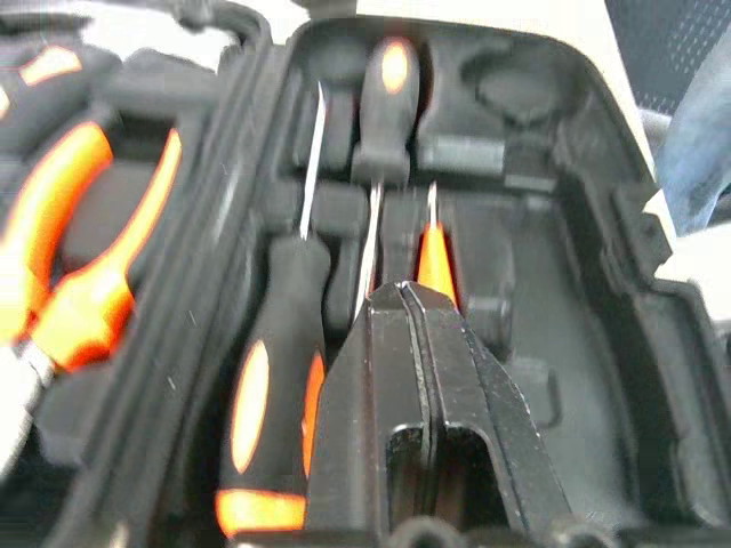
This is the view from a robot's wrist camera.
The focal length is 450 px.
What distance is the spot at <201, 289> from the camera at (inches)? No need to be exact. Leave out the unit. 5
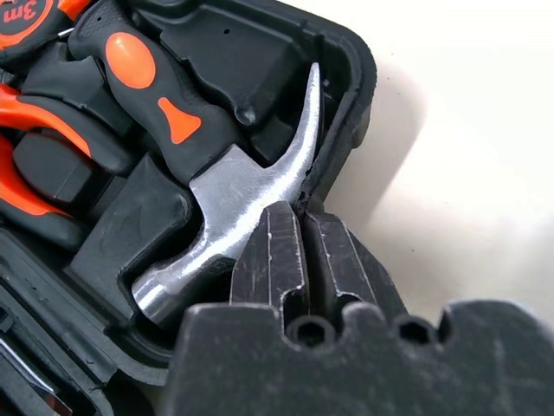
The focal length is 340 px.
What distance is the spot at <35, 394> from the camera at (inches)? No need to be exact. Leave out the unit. 4
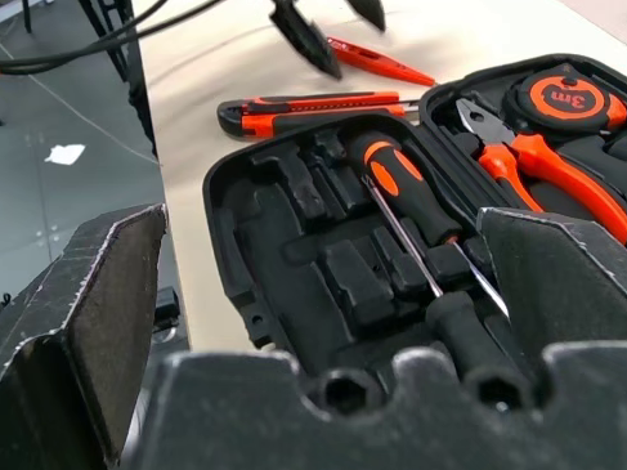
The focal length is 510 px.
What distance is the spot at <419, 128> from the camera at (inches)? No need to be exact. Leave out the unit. 13
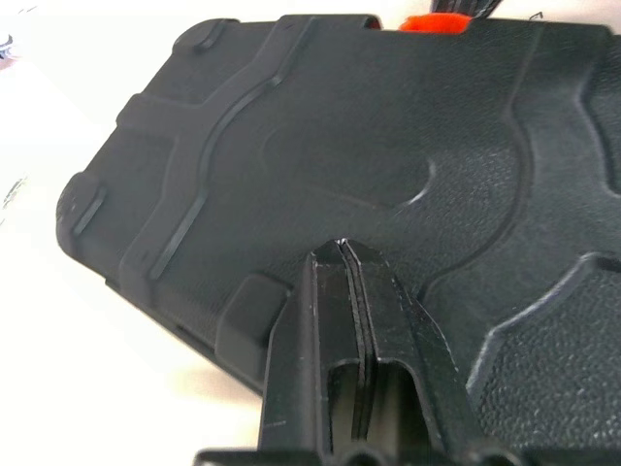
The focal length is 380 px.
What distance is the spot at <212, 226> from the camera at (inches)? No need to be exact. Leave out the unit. 6
